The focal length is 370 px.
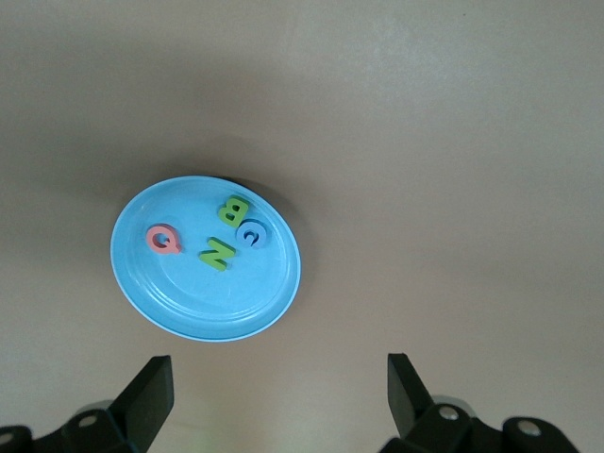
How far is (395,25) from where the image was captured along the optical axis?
1.029 feet

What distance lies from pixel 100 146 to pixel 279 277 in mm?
226

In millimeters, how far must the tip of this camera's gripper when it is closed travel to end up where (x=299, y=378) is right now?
342

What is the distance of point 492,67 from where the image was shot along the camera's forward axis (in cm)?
32.6

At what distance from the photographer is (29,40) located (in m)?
0.321

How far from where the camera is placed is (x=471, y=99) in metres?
0.337

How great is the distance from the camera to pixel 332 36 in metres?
0.318

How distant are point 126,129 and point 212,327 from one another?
0.767 feet

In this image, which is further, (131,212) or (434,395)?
(434,395)

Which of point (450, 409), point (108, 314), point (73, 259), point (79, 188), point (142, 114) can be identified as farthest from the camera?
point (108, 314)

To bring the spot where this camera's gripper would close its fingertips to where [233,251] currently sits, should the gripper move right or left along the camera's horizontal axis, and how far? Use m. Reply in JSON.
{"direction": "left", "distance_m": 0.065}

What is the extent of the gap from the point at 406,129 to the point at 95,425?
1.078 feet

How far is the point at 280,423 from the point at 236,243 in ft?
0.943

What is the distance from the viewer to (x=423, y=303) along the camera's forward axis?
427mm

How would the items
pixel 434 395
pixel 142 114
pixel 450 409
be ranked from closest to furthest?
pixel 450 409, pixel 142 114, pixel 434 395

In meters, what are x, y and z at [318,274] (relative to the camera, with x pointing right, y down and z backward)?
(0.016, 0.052, -0.413)

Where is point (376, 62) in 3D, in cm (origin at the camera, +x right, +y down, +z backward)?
(6.4, -14.8, -32.6)

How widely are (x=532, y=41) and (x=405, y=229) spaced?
0.203 metres

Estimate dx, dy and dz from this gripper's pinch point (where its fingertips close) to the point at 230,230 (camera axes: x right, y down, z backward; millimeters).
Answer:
(-67, -57, -224)

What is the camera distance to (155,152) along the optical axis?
1.180ft

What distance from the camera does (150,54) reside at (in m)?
0.325

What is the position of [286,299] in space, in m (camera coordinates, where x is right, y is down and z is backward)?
(-0.020, 0.078, -0.400)

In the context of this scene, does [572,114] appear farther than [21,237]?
No

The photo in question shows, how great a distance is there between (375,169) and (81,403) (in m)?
0.503

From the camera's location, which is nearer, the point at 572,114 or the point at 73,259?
the point at 572,114

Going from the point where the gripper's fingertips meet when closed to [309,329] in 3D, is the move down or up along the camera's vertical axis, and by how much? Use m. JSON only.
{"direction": "down", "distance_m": 0.064}

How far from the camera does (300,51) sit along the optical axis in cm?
32.3
